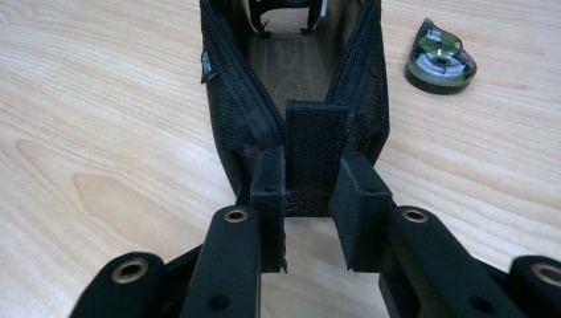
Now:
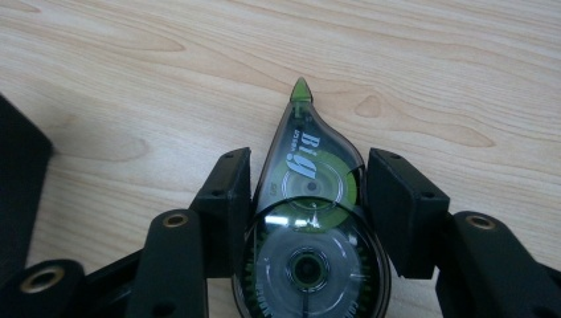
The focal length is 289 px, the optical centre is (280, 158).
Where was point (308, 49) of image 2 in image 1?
[432, 16]
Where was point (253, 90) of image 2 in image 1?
[405, 29]
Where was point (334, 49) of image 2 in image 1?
[446, 17]
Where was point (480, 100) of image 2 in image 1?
[536, 39]
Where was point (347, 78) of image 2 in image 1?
[456, 28]
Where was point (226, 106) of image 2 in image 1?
[393, 33]
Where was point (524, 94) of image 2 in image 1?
out of view
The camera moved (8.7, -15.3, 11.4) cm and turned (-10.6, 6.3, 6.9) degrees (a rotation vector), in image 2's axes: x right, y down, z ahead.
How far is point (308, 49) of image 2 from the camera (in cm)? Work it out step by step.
Match in image 1: (432, 16)
Lens distortion: small
Corrected for the turn = (432, 16) rotated by (10.6, -6.3, -6.9) degrees = (387, -66)
Parallax in y = -66 - 49 = -115 px
Pixels from centre = -66 - 158 = -224 px
Depth = (focal length * move down - pixels from centre * move ahead) / parallax = (289 * (-15.3) - (-224) * 11.4) / (-115) = (-4421.7 - (-2553.6)) / (-115) = -1868.1 / (-115) = 16.2 cm
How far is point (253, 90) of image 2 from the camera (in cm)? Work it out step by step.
Match in image 1: (405, 29)
Lens distortion: small
Corrected for the turn = (405, 29) rotated by (10.6, -6.3, -6.9) degrees = (360, -49)
Parallax in y = -49 - 90 = -139 px
Pixels from centre = -49 - 158 = -207 px
Depth = (focal length * move down - pixels from centre * move ahead) / parallax = (289 * (-15.3) - (-207) * 11.4) / (-139) = (-4421.7 - (-2359.8)) / (-139) = -2061.9 / (-139) = 14.8 cm
